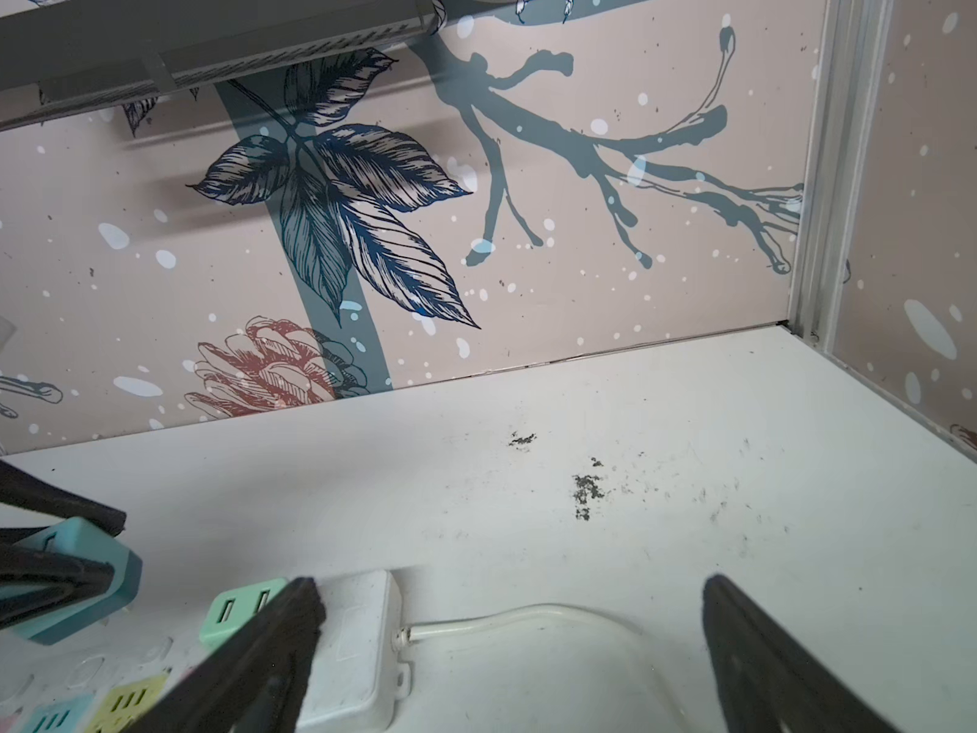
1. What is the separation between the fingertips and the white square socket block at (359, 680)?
The white square socket block at (359, 680) is 18.5 centimetres away.
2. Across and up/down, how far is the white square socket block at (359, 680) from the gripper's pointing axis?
To line the gripper up with the white square socket block at (359, 680) in its own frame, it should move 7.9 centimetres to the left and 15.5 centimetres down.
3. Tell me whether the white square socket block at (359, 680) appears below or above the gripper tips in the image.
In the image, the white square socket block at (359, 680) is below the gripper tips.
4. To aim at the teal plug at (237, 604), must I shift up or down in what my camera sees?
Direction: down.
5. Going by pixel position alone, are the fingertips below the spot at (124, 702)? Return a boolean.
False.
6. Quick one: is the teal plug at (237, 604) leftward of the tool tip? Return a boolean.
true
